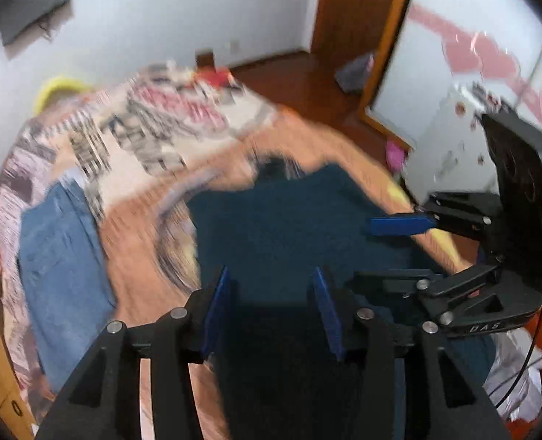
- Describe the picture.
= Black robotic grippers are handling clothing on top of a patterned fabric cover, with a brown floor and pale walls behind.
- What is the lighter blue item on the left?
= It looks like a piece of folded blue denim clothing.
- Measure how far the dark teal pants seen at [290, 227] and the printed bedspread seen at [136, 234] are from each other. Use meters.
= 0.177
- Find the difference in distance from the camera, the point at [360, 120] versus the point at [205, 104]. Use meters.
= 0.902
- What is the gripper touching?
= The gripper is touching a dark piece of clothing.
- Is the point at [230, 222] nearer the camera than the point at [352, 134] is?
= Yes
- Of the dark teal pants seen at [290, 227] and the printed bedspread seen at [136, 234], which has the smaller depth?
= dark teal pants
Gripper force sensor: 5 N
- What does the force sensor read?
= 5 N
